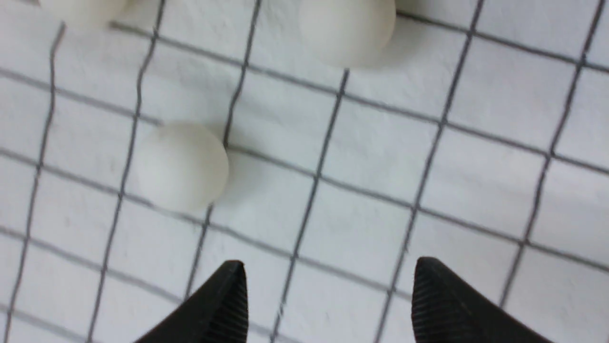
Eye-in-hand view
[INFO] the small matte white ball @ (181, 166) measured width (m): 0.048
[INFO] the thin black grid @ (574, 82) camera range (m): 0.193
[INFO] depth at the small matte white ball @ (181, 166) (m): 0.218
